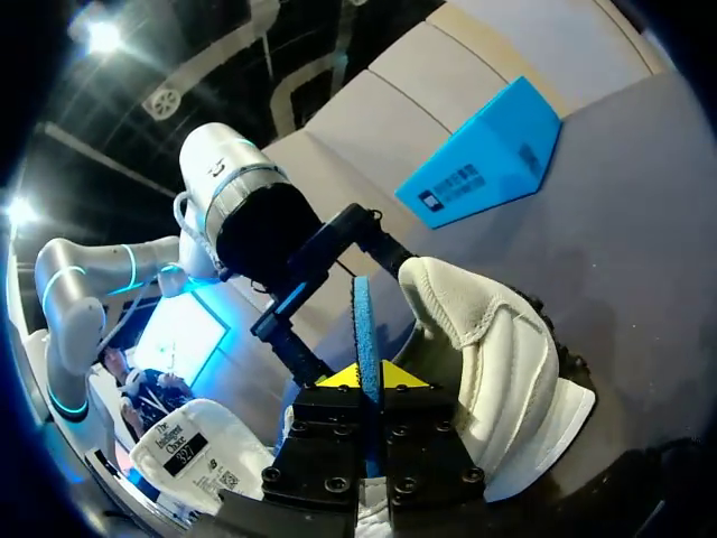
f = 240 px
The camera's distance to point 306,316 comes out to 172 centimeters.
Straight-line distance, point 396,439 to point 371,156: 200 centimeters.
In this image, the depth of point 410,232 is roughly 81 centimeters.
A string stretched from point 458,139 to point 441,253 would measure 22 centimeters.
